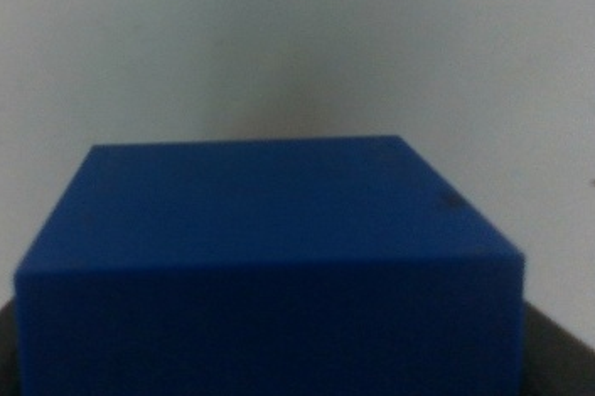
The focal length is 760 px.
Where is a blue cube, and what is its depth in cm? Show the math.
Position in the image: (263, 277)
Edges: (16, 277), (521, 277)
Size in pixels = 521 - 16 = 505 px
Actual size ≈ 6.6 cm
Depth = focal length × actual size / size in pixels = 760 × 6.6 / 505 = 9.9 cm
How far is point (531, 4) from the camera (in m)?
0.28
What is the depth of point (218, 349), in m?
0.09
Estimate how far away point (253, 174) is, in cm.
16.0
